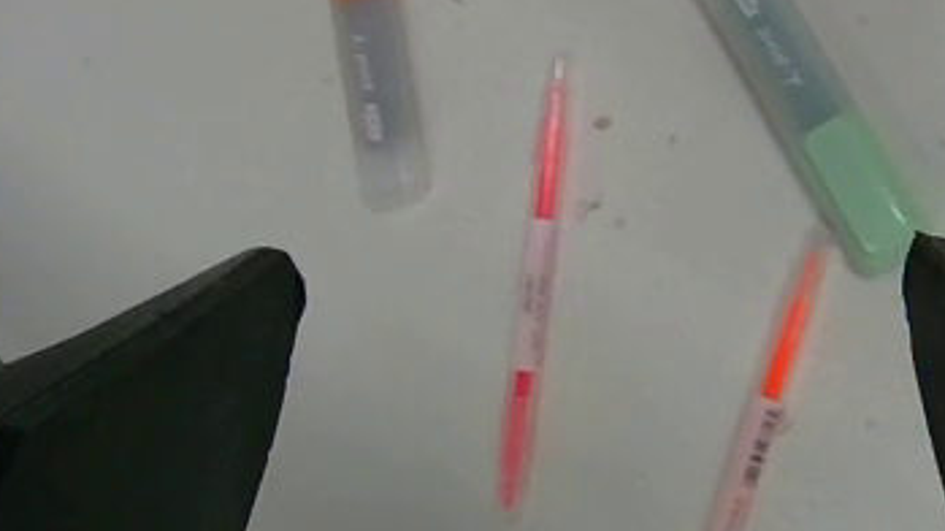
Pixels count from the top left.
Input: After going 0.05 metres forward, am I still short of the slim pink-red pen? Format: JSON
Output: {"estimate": true}
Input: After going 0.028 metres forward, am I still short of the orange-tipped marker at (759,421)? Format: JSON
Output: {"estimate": true}
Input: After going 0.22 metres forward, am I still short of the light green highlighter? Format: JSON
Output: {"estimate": false}
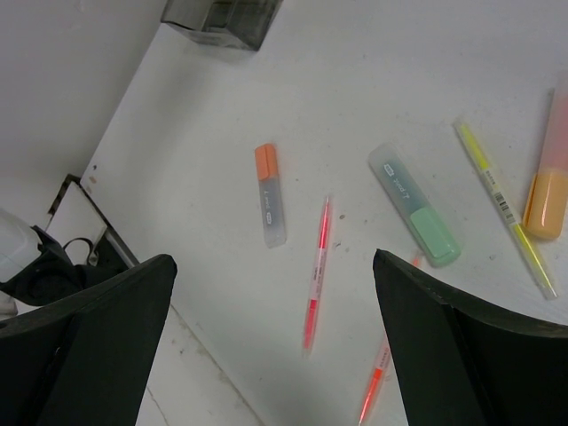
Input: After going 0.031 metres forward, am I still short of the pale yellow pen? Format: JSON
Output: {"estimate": true}
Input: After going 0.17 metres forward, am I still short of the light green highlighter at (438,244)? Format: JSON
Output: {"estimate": false}
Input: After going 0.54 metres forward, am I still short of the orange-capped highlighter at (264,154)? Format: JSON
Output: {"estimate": false}
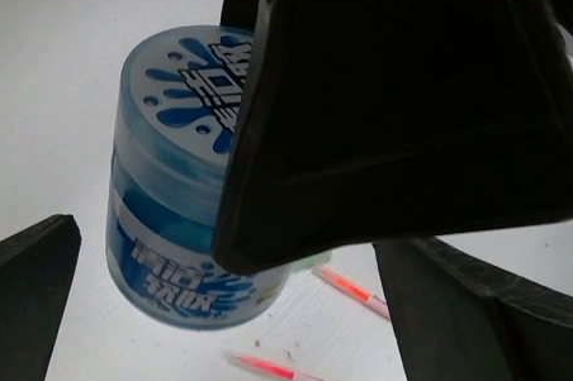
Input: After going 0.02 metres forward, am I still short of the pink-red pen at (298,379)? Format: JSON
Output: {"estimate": true}
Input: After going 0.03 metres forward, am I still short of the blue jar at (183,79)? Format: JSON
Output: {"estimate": false}
